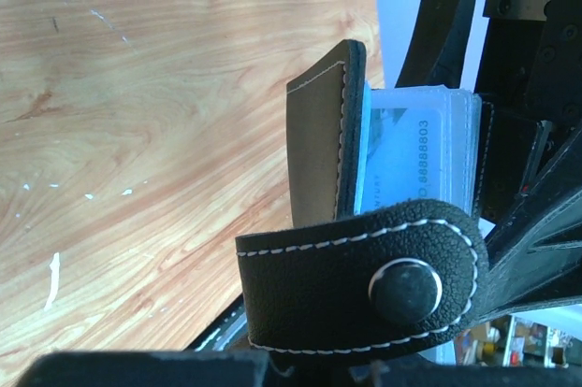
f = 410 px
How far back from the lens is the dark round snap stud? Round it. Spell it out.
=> Eight centimetres.
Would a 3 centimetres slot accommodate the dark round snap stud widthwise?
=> Yes.
